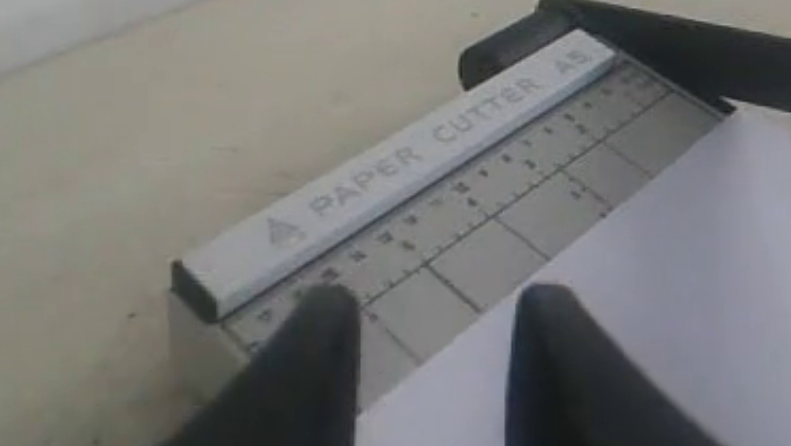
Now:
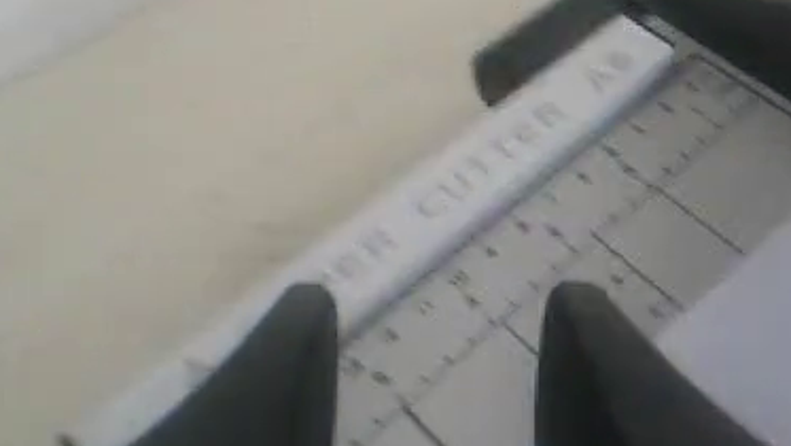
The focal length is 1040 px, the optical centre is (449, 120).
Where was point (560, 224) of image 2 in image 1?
[532, 157]
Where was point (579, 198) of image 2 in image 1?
[546, 143]
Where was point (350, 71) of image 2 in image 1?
[347, 65]
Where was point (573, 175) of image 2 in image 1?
[541, 128]
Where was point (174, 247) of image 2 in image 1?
[209, 175]
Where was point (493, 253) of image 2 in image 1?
[483, 172]
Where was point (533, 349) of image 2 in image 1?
[515, 233]
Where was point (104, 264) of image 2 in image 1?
[152, 182]
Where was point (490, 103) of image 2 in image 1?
[467, 86]
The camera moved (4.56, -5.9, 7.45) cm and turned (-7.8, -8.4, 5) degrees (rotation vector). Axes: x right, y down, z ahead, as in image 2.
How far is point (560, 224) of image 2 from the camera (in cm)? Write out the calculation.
In image 1: (532, 157)
Lens distortion: small
With the camera's turn undone = (532, 157) rotated by (7.8, 8.4, -5) degrees = (686, 0)
Shift in y = 0 − 224 = -224 px
Pixels from centre = 0 − 120 = -120 px
Depth = (focal length × move down − pixels from centre × move ahead) / shift = (1040 × (-5.9) − (-120) × 7.45) / (-224) = (-6136 − (-894)) / (-224) = -5242 / (-224) = 23.4 cm
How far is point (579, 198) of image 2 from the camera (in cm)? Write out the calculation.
In image 1: (546, 143)
Lens distortion: small
With the camera's turn undone = (546, 143) rotated by (7.8, 8.4, -5) degrees = (700, -16)
Shift in y = -16 − 198 = -214 px
Pixels from centre = -16 − 120 = -136 px
Depth = (focal length × move down − pixels from centre × move ahead) / shift = (1040 × (-5.9) − (-136) × 7.45) / (-214) = (-6136 − (-1013.2)) / (-214) = -5122.8 / (-214) = 23.9 cm
